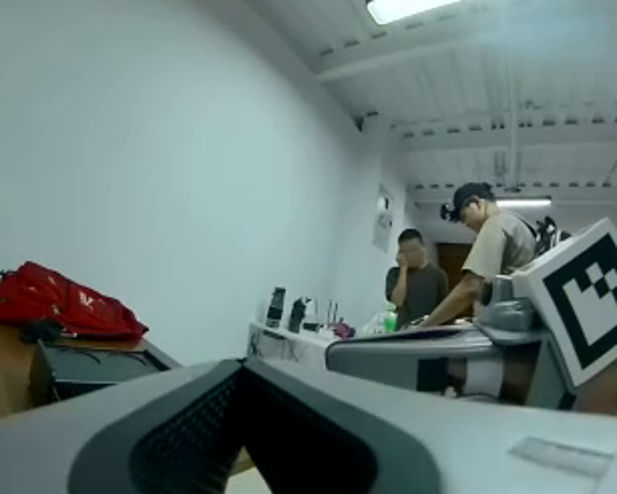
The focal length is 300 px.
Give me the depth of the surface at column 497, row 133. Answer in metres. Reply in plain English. The depth of the surface at column 497, row 133 is 2.959 m.
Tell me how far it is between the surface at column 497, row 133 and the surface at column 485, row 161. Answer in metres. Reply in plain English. distance from the surface at column 497, row 133 to the surface at column 485, row 161 is roughly 0.763 m
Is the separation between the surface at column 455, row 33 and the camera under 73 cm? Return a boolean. false
